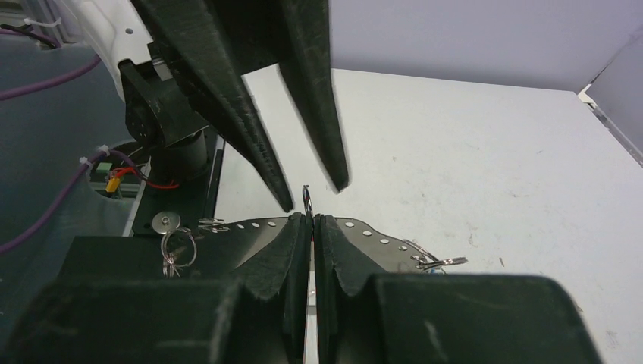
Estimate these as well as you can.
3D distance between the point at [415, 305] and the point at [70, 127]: 52.8 cm.
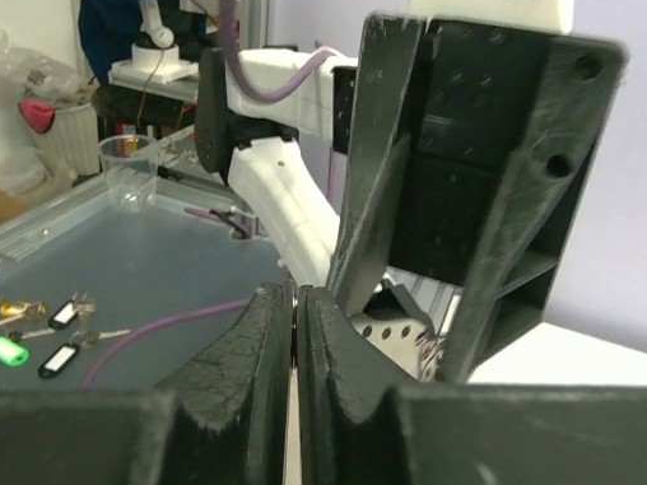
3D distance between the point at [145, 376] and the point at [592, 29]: 54.9 cm.
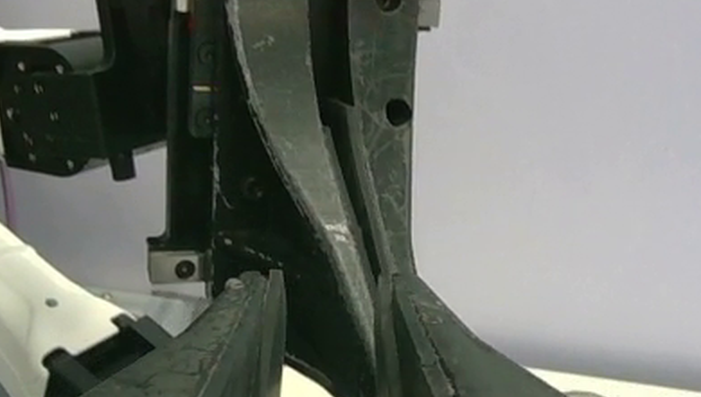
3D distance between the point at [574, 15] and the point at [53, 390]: 45.9 cm.
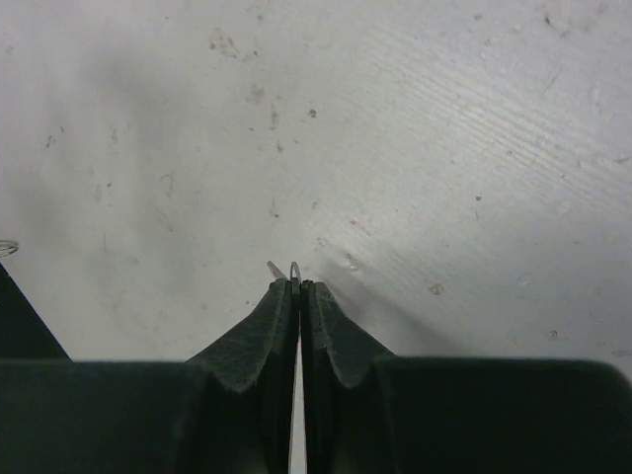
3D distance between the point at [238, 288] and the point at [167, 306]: 5.2 cm.
